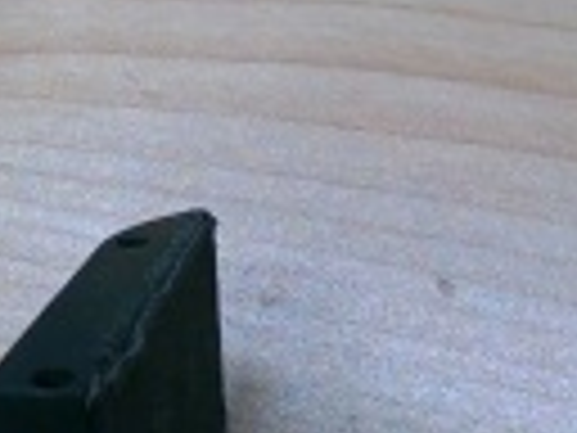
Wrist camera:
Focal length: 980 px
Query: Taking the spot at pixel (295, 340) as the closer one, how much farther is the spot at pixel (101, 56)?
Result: 25 mm
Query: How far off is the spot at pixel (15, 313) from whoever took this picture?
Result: 117 mm
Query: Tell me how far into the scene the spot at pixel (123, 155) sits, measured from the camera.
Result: 128 mm
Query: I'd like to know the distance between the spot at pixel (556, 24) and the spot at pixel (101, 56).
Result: 62 mm
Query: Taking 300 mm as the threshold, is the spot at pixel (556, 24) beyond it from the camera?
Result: no
